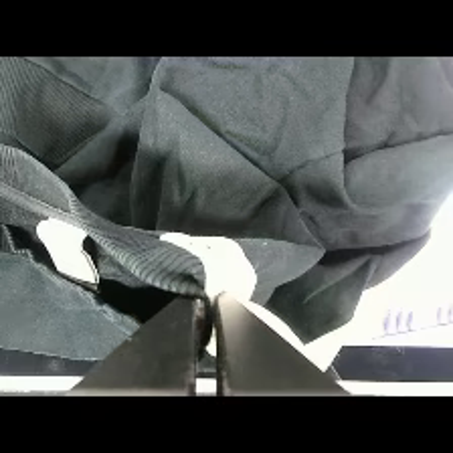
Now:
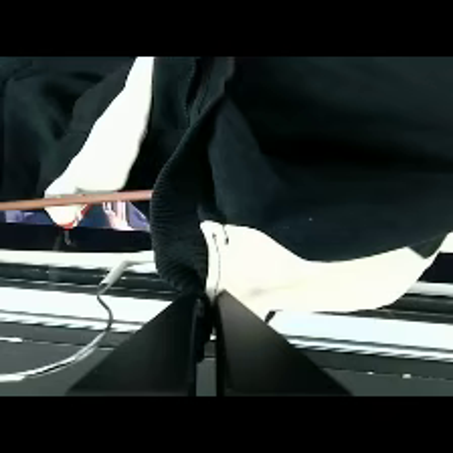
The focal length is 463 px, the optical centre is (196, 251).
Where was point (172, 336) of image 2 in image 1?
on the gripper
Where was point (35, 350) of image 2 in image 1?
out of view
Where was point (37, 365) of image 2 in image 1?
out of view
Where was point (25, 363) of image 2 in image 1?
out of view
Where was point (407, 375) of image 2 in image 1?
out of view
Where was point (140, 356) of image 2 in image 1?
on the gripper
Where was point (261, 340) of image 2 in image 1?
on the gripper
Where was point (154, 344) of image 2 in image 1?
on the gripper
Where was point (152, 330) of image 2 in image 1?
on the gripper
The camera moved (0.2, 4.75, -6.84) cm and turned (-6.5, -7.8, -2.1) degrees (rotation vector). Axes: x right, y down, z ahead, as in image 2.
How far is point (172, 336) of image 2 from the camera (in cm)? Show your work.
Same point in image 1: it moves with the camera, so can't triangulate
Estimated depth ≈ 12.0 cm
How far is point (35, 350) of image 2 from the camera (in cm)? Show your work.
Same point in image 1: out of view, so can't triangulate
Estimated depth ≈ 54.5 cm
